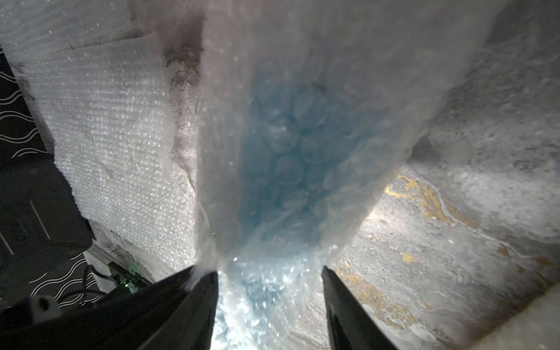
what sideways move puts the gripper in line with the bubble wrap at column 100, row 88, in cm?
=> left by 21.8 centimetres
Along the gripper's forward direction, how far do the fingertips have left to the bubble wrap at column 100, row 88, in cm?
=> 19.9 centimetres
